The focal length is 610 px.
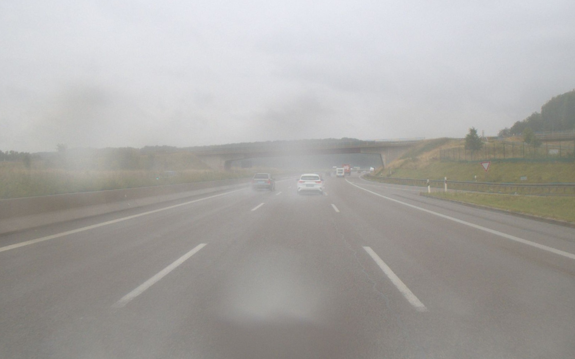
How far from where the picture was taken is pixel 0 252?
12.1 m

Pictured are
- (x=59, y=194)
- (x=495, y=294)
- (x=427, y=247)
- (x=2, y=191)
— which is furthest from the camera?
(x=59, y=194)

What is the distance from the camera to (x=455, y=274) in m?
9.49

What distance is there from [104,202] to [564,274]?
16.7 meters

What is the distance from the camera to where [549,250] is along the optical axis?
12.3 meters

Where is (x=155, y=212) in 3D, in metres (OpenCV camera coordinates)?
(-4.97, 1.19, 23.46)

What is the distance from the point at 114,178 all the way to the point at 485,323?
2108 cm

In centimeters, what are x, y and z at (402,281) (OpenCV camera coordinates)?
(162, 137, 856)

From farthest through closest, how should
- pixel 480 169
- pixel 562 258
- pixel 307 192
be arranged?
1. pixel 480 169
2. pixel 307 192
3. pixel 562 258

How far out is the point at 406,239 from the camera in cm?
1431

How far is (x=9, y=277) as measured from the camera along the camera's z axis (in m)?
8.96

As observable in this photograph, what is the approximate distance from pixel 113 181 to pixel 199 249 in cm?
1362

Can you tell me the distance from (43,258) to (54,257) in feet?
0.77

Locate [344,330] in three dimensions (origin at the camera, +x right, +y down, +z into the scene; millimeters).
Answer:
(562, 1408, 5995)

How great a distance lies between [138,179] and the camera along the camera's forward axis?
90.4ft

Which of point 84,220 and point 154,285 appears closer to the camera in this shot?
point 154,285

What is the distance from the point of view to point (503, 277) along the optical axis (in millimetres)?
9171

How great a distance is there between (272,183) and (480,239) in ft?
112

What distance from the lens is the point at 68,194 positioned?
62.3 ft

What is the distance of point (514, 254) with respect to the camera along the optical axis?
11.7 meters

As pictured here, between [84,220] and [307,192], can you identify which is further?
[307,192]

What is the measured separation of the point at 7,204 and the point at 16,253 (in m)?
3.74

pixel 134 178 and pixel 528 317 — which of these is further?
pixel 134 178
